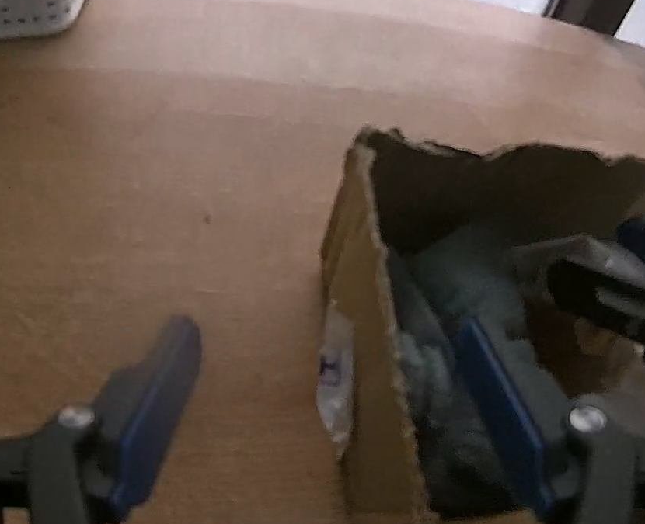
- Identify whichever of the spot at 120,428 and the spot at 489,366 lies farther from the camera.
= spot at 489,366
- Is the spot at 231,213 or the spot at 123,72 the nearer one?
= spot at 231,213
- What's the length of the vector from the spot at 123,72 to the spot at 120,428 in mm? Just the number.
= 224
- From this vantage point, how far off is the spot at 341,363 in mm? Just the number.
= 144
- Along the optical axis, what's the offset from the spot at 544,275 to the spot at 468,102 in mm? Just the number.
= 120
